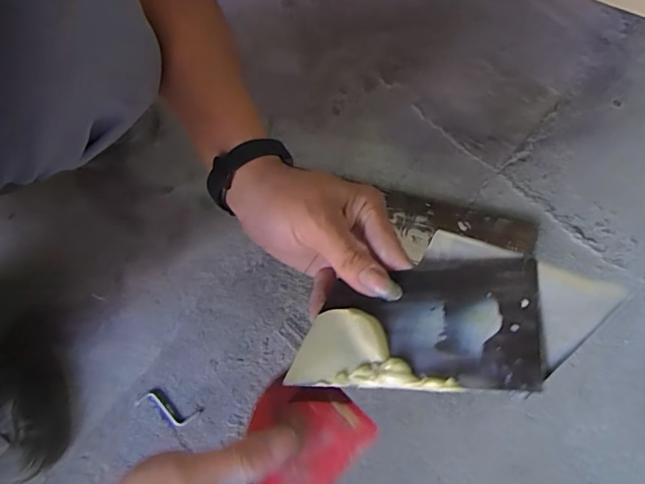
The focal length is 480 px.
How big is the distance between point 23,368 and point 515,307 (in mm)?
566

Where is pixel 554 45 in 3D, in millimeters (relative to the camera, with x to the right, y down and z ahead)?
(344, -292, 714)

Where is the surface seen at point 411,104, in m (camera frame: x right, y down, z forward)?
(0.127, -0.197, 0.685)

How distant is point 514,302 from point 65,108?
304 millimetres

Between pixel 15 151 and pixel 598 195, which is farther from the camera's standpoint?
pixel 598 195

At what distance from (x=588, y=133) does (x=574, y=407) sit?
0.367 metres

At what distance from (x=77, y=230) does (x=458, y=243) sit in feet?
1.771

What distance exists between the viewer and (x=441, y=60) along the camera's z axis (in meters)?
0.709

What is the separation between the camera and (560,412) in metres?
0.536

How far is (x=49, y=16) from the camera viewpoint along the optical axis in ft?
0.974

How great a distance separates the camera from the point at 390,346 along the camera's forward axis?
0.272m

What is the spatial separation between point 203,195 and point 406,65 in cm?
35.2

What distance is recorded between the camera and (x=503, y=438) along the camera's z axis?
1.742 feet

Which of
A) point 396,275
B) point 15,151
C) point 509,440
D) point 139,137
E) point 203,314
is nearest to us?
point 396,275

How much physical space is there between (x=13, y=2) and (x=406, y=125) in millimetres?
495

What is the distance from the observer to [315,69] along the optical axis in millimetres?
709

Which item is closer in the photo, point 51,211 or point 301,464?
point 301,464

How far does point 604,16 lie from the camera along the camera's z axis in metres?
0.718

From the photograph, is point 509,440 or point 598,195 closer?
point 509,440

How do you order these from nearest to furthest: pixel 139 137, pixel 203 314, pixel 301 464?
1. pixel 301 464
2. pixel 203 314
3. pixel 139 137

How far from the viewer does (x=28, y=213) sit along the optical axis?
2.143 ft

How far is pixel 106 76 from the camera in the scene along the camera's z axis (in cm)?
31.8

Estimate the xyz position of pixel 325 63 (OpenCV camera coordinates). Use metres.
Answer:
(0.005, -0.264, 0.711)
